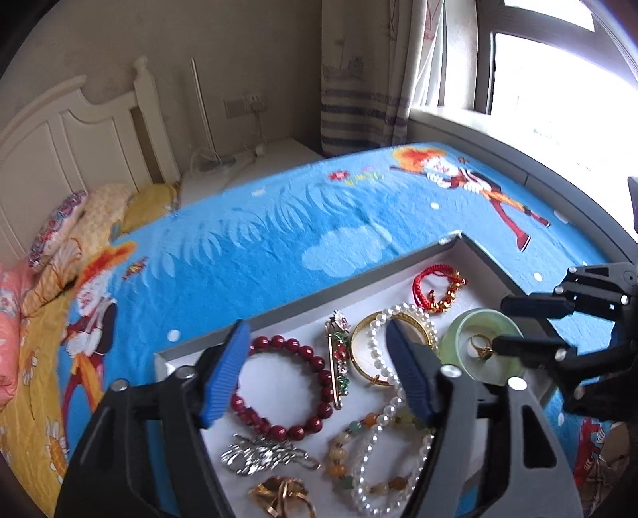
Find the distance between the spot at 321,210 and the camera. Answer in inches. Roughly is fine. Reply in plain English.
It's 12 inches away.

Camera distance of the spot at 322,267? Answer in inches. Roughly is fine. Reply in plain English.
10 inches.

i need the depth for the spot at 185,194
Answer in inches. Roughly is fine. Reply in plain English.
29 inches, roughly.

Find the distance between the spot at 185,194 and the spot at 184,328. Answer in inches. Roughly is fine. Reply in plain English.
~27 inches

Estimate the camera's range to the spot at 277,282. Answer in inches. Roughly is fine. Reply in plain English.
It's about 9 inches away.

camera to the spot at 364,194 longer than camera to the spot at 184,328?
Yes.

